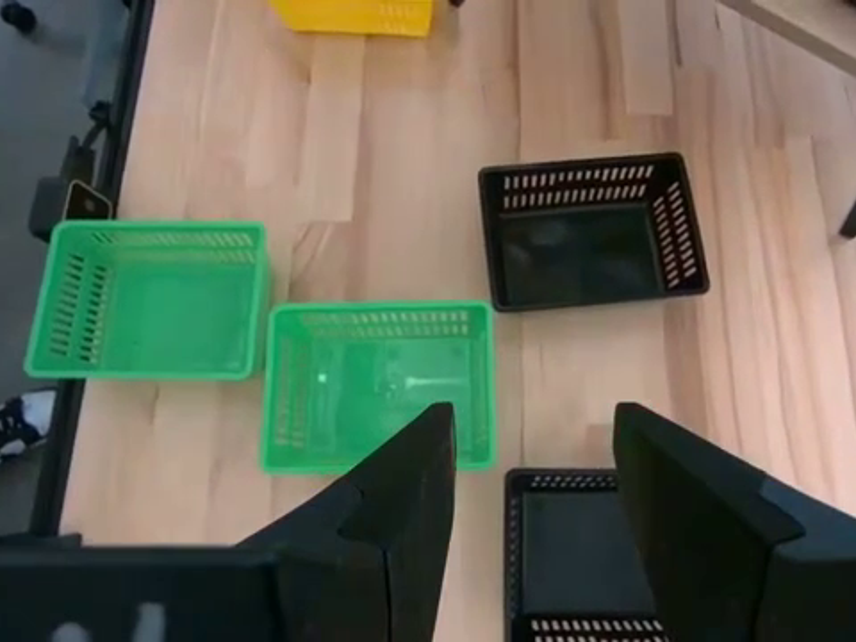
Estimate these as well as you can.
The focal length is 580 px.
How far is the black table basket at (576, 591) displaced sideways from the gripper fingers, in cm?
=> 5.2 right
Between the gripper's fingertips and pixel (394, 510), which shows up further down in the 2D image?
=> pixel (394, 510)
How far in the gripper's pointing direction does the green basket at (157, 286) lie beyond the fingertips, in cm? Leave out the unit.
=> 33.7
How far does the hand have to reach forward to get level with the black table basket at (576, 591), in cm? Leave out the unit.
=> 21.4
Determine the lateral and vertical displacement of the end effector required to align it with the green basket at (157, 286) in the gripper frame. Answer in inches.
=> 10.6 left / 2.9 down
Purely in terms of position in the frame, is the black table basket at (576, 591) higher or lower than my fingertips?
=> lower
